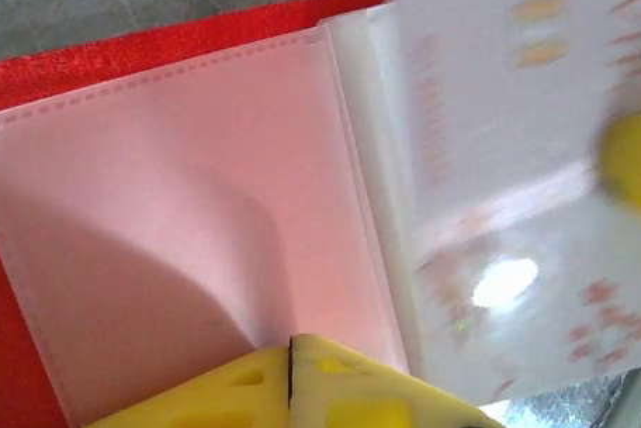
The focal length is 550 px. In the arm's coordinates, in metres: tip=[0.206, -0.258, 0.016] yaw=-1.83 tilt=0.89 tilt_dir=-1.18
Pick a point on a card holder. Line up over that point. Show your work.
Card holder: pixel (176, 211)
Where the gripper would land: (282, 362)
Offset right in the picture ≈ -0.022 m
Offset up in the picture ≈ 0.027 m
Picture right, in the arm's axes = (cos(yaw), sin(yaw)) = (cos(-1.83), sin(-1.83)) = (-0.256, -0.967)
Picture up, in the arm's axes = (-sin(yaw), cos(yaw)) = (0.967, -0.256)
Move = offset right × picture right + offset up × picture up = -0.022 × (-0.256, -0.967) + 0.027 × (0.967, -0.256) = (0.032, 0.014) m
Target = tip + move = (0.206, -0.258) + (0.032, 0.014) = (0.238, -0.244) m
Distance to move = √(0.032² + 0.014²) = 0.035 m
Already lined up (within 0.02 m)? 0.035 ≥ 0.02, so no
